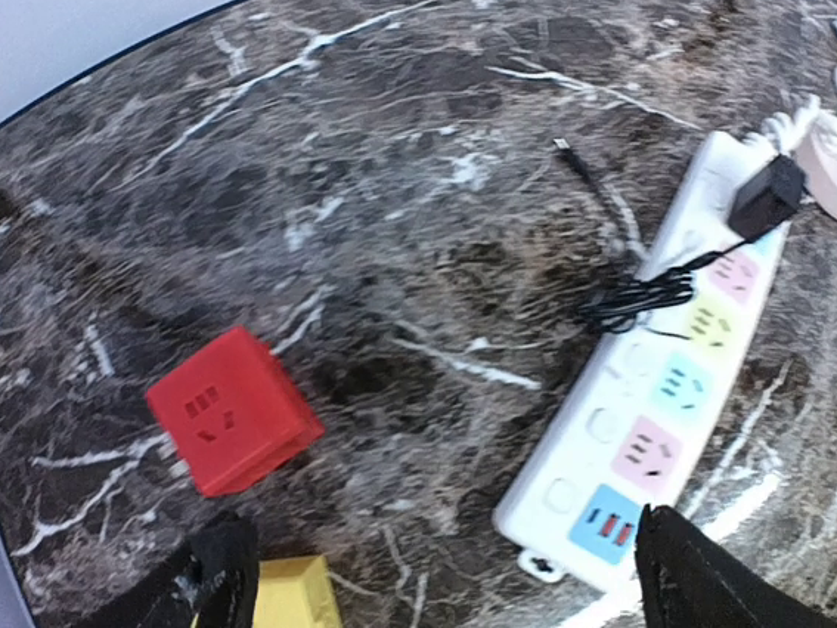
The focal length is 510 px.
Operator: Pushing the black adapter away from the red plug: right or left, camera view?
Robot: right
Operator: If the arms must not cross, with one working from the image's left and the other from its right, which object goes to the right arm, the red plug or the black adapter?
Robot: the black adapter
